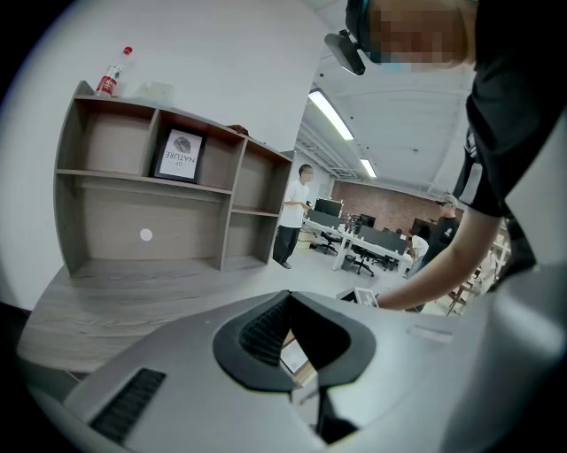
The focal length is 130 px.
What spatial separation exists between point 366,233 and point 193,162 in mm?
2471

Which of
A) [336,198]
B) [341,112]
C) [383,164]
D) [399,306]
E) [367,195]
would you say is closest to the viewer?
[399,306]

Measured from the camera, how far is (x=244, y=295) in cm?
44.7

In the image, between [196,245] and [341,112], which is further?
[341,112]

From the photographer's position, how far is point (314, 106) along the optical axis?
1908 mm

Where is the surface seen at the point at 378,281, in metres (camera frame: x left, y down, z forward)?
(-2.026, 1.235, 2.450)

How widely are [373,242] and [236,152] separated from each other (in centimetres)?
237.8

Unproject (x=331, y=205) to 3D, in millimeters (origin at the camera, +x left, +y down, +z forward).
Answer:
(-977, -415, 2735)

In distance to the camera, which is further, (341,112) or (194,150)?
(341,112)

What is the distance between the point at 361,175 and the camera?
4178mm

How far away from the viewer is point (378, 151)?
2.658 meters

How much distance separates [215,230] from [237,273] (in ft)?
0.742

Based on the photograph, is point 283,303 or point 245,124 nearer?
point 283,303

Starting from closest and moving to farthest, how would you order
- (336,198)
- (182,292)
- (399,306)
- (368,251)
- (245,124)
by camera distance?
(399,306) < (182,292) < (245,124) < (368,251) < (336,198)

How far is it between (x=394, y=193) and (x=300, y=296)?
5.200 m

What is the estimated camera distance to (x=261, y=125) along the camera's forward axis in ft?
1.878

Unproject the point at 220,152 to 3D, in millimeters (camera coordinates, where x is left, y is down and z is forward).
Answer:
(276, -308, 494)

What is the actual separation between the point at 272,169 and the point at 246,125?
0.259m

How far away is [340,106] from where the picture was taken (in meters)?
1.736

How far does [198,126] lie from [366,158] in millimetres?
3473

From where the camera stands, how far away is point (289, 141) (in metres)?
0.714

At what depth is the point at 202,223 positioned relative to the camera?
0.540 metres

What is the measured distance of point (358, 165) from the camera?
146.71 inches
